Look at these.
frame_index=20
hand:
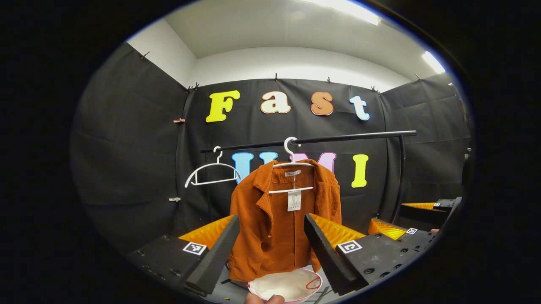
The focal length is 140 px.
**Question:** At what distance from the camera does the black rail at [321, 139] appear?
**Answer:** The depth is 0.403 metres.

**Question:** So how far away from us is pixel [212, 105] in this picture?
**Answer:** Roughly 1.055 metres.

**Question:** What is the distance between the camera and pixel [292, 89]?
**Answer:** Pixel [292, 89] sits about 1.045 metres away.

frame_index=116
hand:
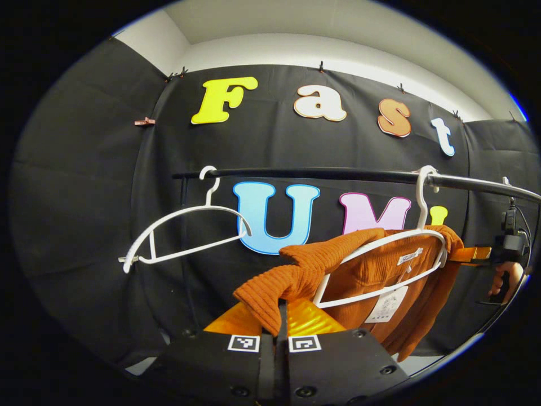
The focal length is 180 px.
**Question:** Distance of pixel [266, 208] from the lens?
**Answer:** 0.707 metres from the camera.

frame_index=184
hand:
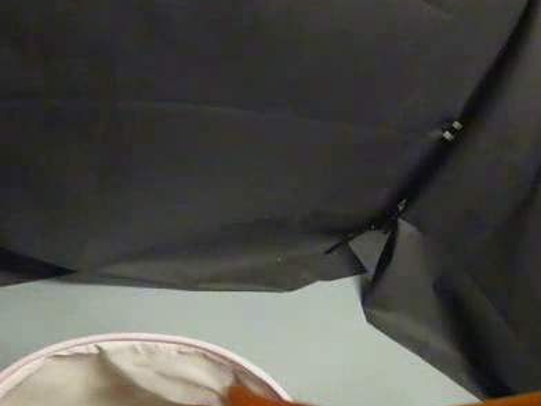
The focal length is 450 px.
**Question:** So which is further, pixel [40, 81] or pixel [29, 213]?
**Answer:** Pixel [29, 213] is the farther one.

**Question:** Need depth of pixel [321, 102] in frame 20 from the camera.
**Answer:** Roughly 0.997 metres.

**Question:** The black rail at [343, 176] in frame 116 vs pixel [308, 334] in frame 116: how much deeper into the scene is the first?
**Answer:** Around 0.163 metres, I think.

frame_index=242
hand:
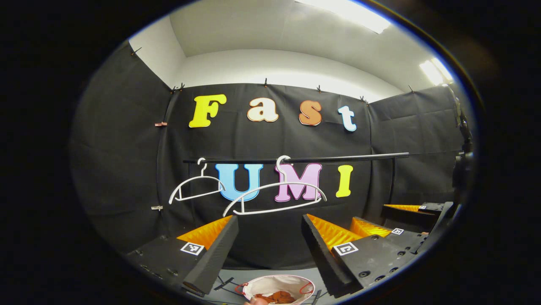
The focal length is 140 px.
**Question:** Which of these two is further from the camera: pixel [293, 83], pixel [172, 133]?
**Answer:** Pixel [293, 83] is farther.

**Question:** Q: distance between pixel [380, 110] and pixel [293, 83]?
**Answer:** Roughly 0.918 metres in a straight line.

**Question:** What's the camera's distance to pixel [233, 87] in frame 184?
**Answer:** Maybe 0.728 metres.

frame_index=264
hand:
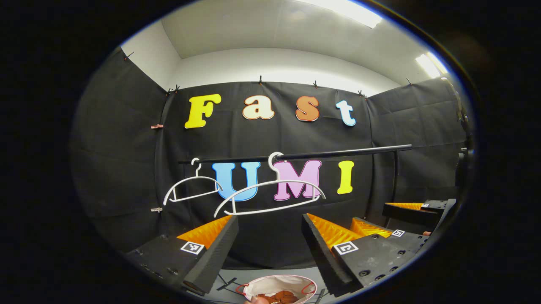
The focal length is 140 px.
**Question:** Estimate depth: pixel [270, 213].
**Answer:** The depth is 0.903 metres.

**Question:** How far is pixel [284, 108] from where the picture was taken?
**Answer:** Roughly 0.987 metres from the viewpoint.

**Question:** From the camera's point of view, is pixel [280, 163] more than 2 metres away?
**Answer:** No

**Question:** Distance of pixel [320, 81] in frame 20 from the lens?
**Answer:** About 1.028 metres.

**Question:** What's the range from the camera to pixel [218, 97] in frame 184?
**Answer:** The camera is 0.732 metres from pixel [218, 97] in frame 184.

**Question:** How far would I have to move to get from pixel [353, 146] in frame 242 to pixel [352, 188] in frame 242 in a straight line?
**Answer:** Somewhere around 0.409 metres.

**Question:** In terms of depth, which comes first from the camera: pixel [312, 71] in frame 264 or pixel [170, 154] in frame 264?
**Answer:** Going with pixel [170, 154] in frame 264.

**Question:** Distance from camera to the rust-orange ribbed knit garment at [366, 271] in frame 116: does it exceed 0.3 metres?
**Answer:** No

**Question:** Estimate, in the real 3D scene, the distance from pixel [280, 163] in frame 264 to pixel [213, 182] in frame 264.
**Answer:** I'd say 0.498 metres.

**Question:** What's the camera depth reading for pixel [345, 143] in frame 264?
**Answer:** That's 0.967 metres.

